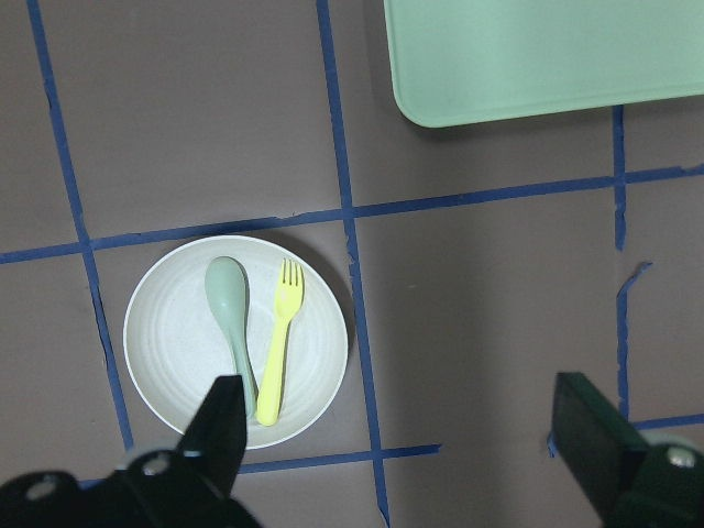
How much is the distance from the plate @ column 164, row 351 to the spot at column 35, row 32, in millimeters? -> approx. 290 millimeters
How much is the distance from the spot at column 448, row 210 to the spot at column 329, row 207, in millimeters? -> approx. 104 millimeters
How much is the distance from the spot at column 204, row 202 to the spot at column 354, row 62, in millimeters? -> approx. 177 millimeters
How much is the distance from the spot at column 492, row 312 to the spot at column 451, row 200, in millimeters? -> approx. 110 millimeters
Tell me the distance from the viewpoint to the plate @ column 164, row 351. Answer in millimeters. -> approx. 472 millimeters
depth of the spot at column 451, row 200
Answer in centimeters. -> approx. 44.9 centimeters
